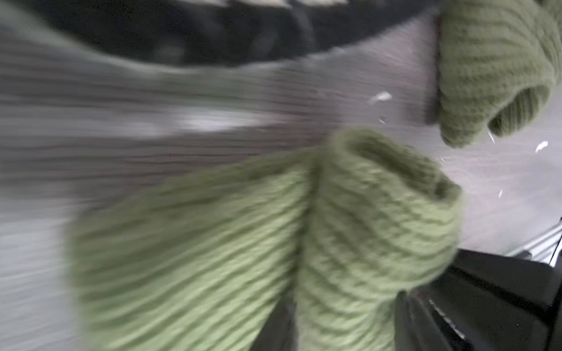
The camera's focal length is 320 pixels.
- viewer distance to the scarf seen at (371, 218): 0.107 metres
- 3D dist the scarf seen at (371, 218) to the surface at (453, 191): 0.034 metres
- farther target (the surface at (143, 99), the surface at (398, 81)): the surface at (398, 81)
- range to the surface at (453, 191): 0.110 metres
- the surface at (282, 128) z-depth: 0.144 metres
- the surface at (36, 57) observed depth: 0.097 metres
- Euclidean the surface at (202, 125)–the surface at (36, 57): 0.048 metres
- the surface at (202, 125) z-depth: 0.126 metres
